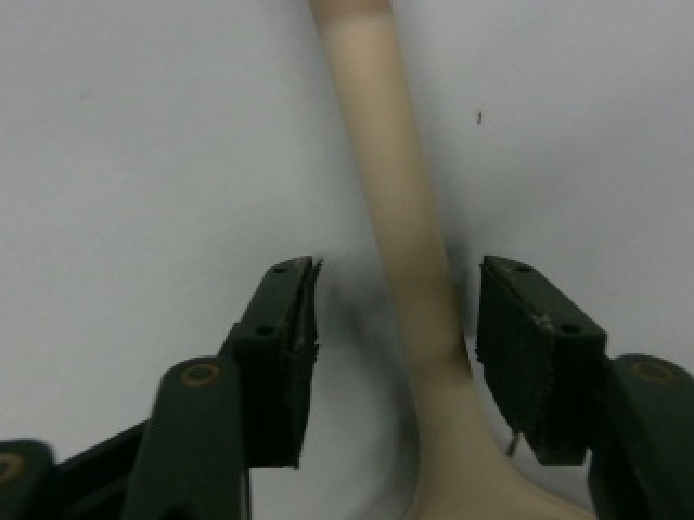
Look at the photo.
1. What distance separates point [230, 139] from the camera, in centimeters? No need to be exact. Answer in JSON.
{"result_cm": 13}
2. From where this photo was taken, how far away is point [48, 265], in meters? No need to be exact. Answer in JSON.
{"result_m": 0.14}
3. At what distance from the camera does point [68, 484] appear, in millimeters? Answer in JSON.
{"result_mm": 62}
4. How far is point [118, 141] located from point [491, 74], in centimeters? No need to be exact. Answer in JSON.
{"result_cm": 10}
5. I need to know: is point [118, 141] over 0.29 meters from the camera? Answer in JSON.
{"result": false}
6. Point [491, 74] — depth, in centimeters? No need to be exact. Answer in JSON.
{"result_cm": 13}
